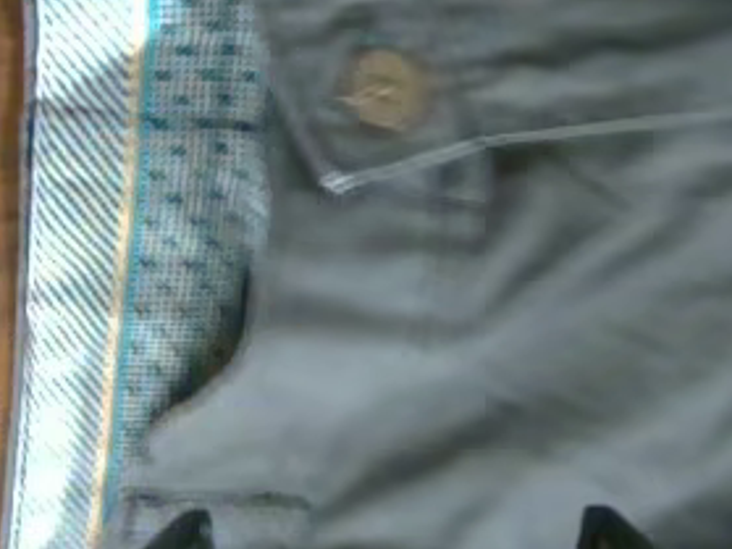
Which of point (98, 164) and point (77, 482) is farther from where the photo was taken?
point (77, 482)

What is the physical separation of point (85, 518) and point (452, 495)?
0.09m

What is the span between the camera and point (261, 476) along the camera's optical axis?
8.19 inches

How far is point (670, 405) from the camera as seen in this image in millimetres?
243

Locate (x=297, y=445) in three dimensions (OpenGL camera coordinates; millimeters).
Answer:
(-16, -41, -206)

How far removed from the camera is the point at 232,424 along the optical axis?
0.651ft

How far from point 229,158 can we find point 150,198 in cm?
1.8

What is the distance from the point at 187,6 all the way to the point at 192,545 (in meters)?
0.12

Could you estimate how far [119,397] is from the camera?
0.632 ft

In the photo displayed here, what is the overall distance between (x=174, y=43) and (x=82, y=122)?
2.4 cm

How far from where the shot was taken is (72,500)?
201 mm

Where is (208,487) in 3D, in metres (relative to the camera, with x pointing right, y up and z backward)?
(-0.037, -0.051, -0.206)

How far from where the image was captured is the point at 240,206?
0.598 ft

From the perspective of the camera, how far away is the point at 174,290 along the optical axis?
0.608 ft

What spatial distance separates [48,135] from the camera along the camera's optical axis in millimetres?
173
